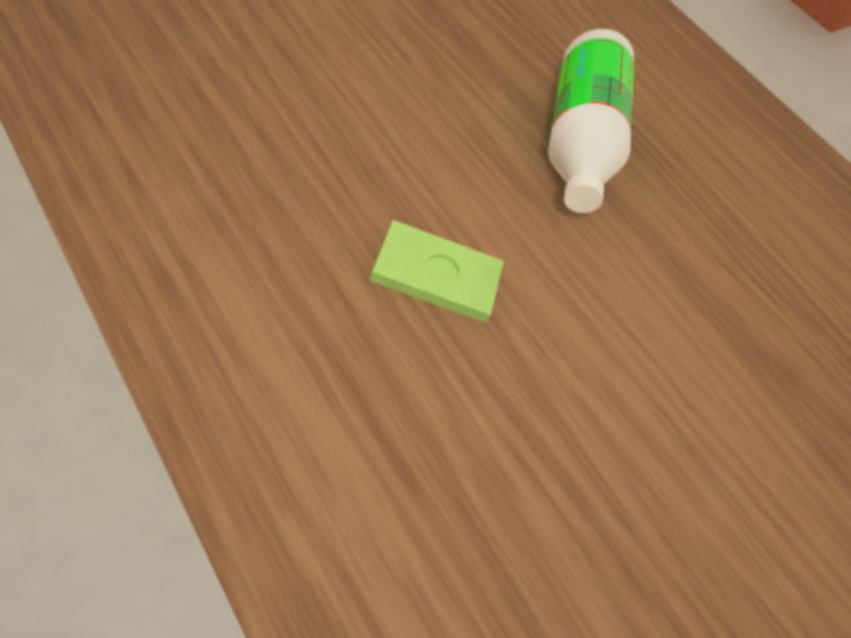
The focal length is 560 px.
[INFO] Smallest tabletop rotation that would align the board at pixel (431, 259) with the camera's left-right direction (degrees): 15
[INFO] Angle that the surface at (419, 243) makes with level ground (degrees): 0
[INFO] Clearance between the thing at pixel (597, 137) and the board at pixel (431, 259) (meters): 0.080
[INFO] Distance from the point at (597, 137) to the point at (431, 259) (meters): 0.174
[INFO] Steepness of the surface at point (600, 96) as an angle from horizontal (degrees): 14
